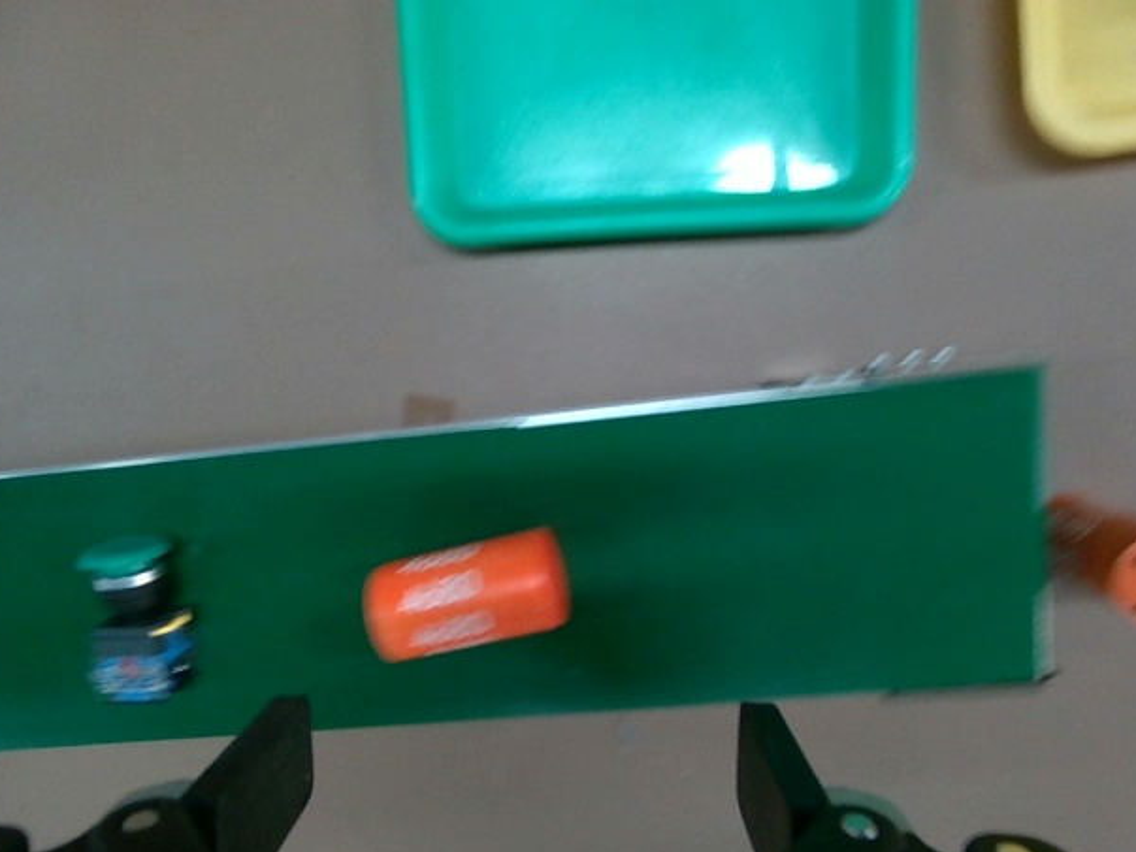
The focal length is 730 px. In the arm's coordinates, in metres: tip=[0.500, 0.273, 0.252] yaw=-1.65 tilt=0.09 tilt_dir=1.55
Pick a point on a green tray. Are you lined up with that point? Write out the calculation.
Green tray: pixel (649, 114)
Spot straight below the gripper: (588, 533)
Gap right in the image ≈ 0.029 m
Gap up in the image ≈ 0.211 m
Image right, in the arm's axes = (cos(yaw), sin(yaw)) = (cos(-1.65), sin(-1.65)) = (-0.079, -0.997)
Image up, in the arm's axes = (-sin(yaw), cos(yaw)) = (0.997, -0.079)
Move = gap right · image right + gap up · image up = 0.029 · (-0.079, -0.997) + 0.211 · (0.997, -0.079) = (0.208, -0.046) m
Goal = tip + move = (0.500, 0.273) + (0.208, -0.046) = (0.708, 0.227) m
Distance to move = √(0.208² + (-0.046)²) = 0.213 m
Lined up (within 0.02 m)? 0.213 ≥ 0.02, so no
